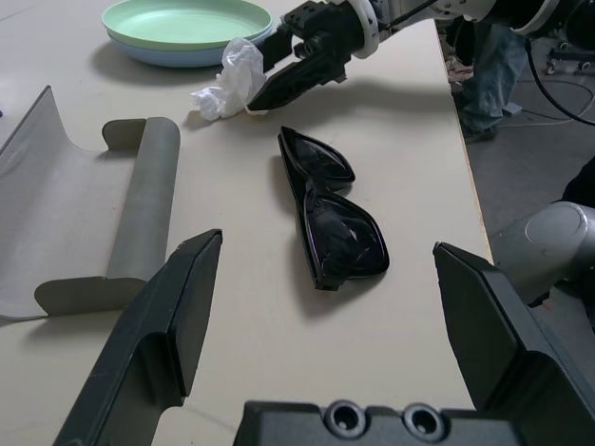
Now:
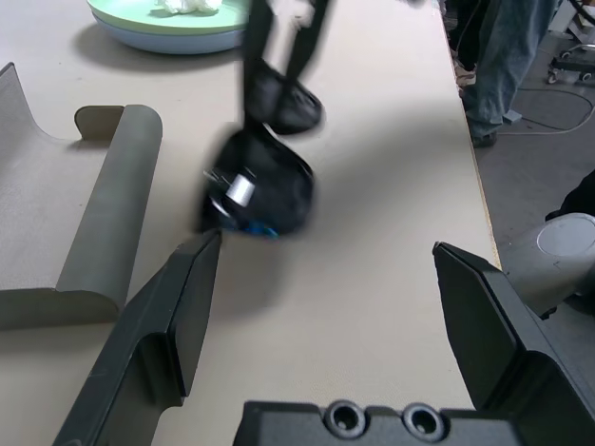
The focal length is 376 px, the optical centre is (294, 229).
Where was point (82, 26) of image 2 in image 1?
[98, 45]
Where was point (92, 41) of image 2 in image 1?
[108, 59]
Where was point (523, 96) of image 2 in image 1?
[523, 88]
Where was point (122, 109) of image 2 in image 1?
[144, 122]
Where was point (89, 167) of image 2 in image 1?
[118, 175]
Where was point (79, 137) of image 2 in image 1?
[106, 148]
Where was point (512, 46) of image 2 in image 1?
[511, 39]
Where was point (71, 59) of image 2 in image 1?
[91, 76]
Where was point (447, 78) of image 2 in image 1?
[440, 75]
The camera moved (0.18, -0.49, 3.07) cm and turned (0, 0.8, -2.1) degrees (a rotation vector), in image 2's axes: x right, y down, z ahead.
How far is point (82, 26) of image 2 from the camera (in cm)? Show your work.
In image 1: (98, 45)
Lens distortion: small
Corrected for the turn = (98, 45) rotated by (0, -0.8, 2.1) degrees = (98, 36)
Disparity in x = 98 - 82 = 16 px
Pixels from centre = 98 - 294 = -196 px
Depth = (focal length * move right - pixels from centre * move ahead) / disparity = (376 * 0.18 - (-196) * 3.07) / 16 = (67.68 - (-601.72)) / 16 = 669.4 / 16 = 41.8 cm
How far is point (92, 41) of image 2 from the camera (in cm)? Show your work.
In image 1: (108, 59)
Lens distortion: small
Corrected for the turn = (108, 59) rotated by (0, -0.8, 2.1) degrees = (108, 51)
Disparity in x = 108 - 92 = 16 px
Pixels from centre = 108 - 294 = -186 px
Depth = (focal length * move right - pixels from centre * move ahead) / disparity = (376 * 0.18 - (-186) * 3.07) / 16 = (67.68 - (-571.02)) / 16 = 638.7 / 16 = 39.9 cm
